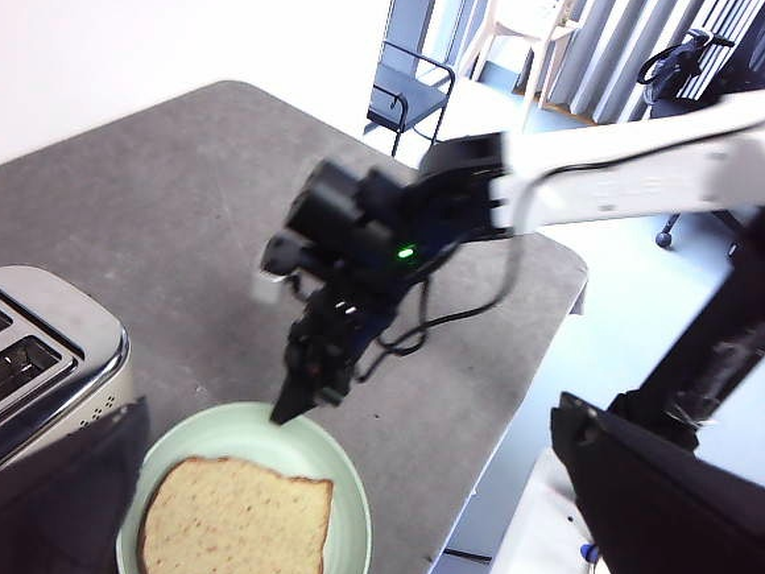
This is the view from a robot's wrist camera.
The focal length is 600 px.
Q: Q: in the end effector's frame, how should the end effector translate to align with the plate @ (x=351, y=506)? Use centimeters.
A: 0 to the left, 29 down
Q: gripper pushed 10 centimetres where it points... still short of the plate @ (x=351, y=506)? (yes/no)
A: Yes
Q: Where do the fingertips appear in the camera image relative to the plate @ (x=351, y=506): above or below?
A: Above
